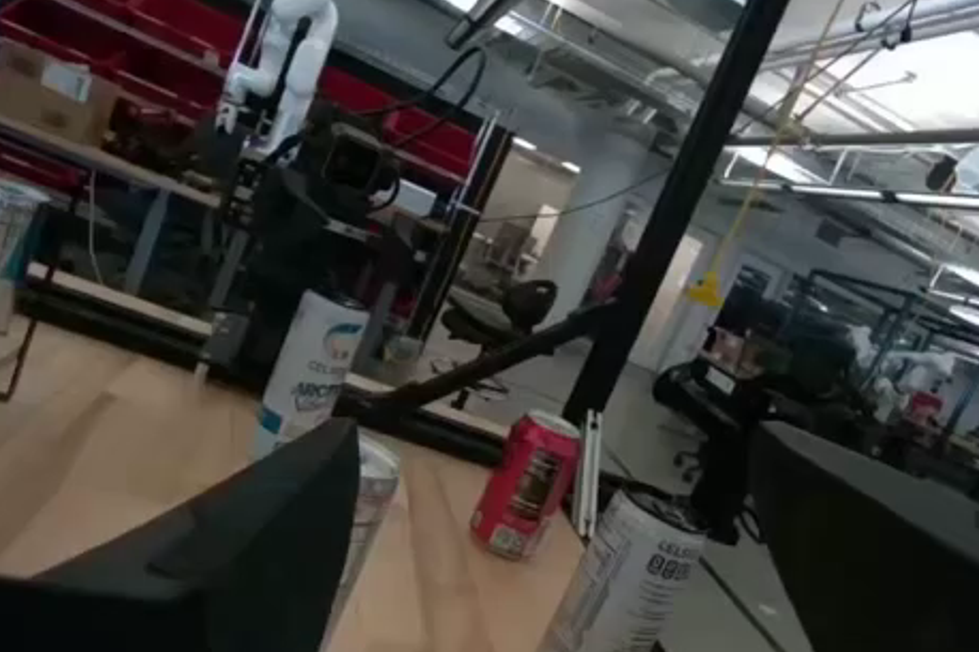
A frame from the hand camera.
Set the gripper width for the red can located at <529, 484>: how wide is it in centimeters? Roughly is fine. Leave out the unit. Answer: 6
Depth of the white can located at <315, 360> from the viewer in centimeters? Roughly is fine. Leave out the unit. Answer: 55
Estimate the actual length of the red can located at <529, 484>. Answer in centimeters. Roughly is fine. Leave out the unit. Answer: 13
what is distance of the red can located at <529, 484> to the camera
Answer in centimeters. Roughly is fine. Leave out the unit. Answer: 60
